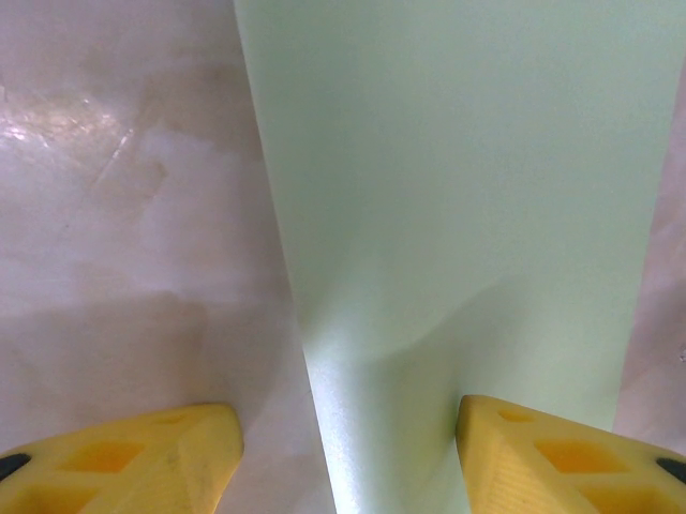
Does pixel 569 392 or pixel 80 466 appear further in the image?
pixel 569 392

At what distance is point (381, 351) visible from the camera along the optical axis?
8.8 cm

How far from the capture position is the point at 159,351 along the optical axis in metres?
0.079

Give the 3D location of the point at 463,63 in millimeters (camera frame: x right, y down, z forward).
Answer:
(22, -34, 72)

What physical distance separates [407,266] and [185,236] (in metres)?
0.042

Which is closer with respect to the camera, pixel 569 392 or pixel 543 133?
pixel 543 133

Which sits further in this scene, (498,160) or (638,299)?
(638,299)

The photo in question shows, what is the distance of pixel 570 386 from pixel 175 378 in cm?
10.2

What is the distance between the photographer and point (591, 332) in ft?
0.357

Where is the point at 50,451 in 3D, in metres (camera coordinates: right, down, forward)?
(-0.045, 0.030, 0.065)

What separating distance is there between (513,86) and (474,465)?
0.240 ft

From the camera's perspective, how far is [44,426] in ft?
0.256

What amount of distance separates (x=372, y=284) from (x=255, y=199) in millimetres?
28

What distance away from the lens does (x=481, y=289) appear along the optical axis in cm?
9.2

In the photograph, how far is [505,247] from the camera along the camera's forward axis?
90mm

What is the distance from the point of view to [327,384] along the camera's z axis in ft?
0.295

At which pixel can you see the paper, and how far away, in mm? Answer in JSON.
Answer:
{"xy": [461, 213], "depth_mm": 83}

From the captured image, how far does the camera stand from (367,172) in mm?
75
